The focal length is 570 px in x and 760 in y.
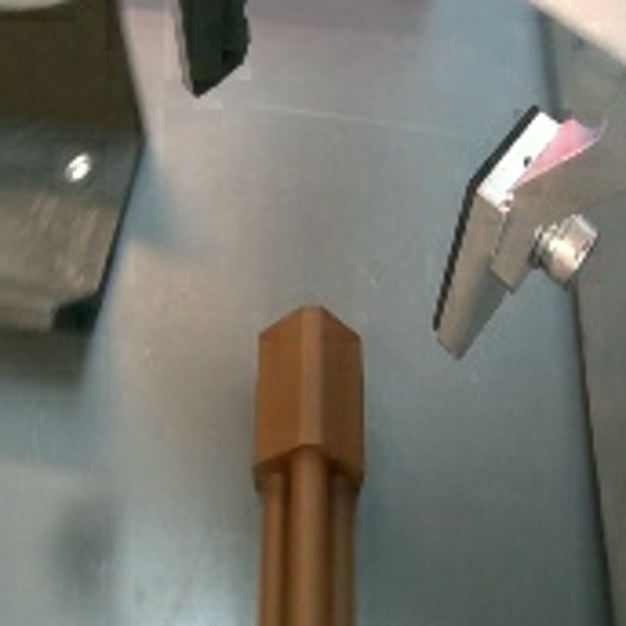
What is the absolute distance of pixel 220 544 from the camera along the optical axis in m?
0.208

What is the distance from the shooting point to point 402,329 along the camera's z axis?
0.807 ft

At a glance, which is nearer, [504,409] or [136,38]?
[504,409]

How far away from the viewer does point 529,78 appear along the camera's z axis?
313mm

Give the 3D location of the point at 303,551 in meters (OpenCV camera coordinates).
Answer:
(-0.003, 0.055, 0.177)

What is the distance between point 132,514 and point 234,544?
39 mm

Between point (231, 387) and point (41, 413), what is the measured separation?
75 mm

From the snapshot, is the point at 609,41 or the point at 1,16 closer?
the point at 609,41

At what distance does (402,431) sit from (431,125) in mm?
131

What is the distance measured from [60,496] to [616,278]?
230 millimetres

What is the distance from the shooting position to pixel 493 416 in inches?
9.13

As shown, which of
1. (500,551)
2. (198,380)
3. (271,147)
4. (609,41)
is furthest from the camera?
(271,147)

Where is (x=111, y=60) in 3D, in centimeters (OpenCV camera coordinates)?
(-9.0, -8.5, 24.7)

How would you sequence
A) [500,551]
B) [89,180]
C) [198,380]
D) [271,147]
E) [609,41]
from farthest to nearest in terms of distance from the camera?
[271,147]
[89,180]
[198,380]
[500,551]
[609,41]

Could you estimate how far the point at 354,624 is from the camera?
0.648ft

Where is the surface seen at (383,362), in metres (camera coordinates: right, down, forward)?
(0.030, 0.015, 0.240)

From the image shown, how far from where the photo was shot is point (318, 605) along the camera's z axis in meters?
0.172

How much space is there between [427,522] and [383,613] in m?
0.030

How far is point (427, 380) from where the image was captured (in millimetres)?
237

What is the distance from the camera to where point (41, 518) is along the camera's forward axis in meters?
0.208

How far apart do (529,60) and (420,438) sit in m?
0.189

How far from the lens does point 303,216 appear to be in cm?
26.8

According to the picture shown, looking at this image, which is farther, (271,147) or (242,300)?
(271,147)
